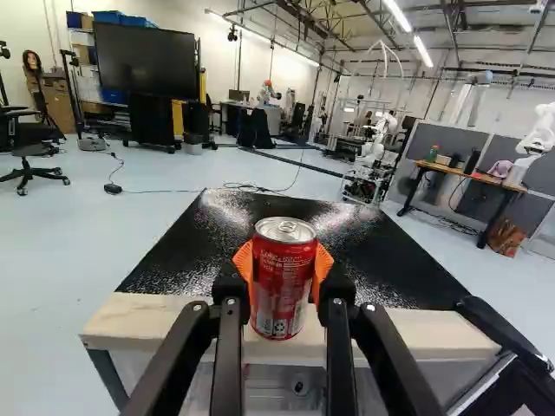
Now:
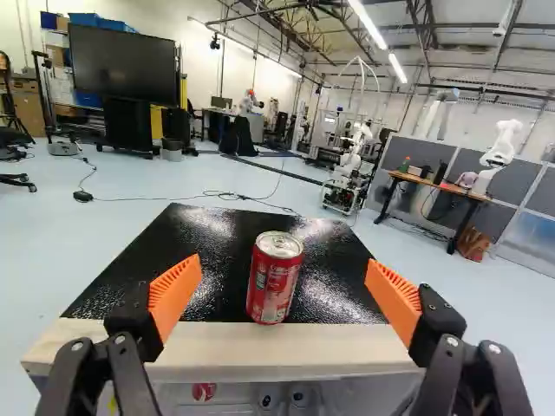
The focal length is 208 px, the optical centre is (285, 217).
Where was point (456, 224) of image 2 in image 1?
[488, 216]
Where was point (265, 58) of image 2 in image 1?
[283, 48]
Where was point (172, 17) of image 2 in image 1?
[190, 11]
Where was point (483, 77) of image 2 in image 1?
[517, 59]
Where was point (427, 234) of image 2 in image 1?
[454, 227]
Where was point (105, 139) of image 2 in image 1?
[130, 135]
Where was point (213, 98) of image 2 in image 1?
[231, 91]
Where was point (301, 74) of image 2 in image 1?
[319, 62]
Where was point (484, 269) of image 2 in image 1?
[516, 264]
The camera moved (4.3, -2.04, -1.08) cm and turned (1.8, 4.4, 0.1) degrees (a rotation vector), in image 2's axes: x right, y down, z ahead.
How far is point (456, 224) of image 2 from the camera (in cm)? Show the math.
In image 1: (488, 216)
Lens distortion: small
Without the rotation = (488, 216) rotated by (-1.8, -4.4, -0.1) degrees = (459, 222)
Disparity in x = 459 − 456 = 3 px, too small to triangulate
Depth by eye ≈ 286.1 cm
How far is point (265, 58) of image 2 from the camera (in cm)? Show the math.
In image 1: (283, 48)
Lens distortion: small
Without the rotation = (283, 48) rotated by (-1.8, -4.4, -0.1) degrees = (267, 58)
Disparity in x = 267 − 265 = 2 px, too small to triangulate
Depth by eye ≈ 666.6 cm
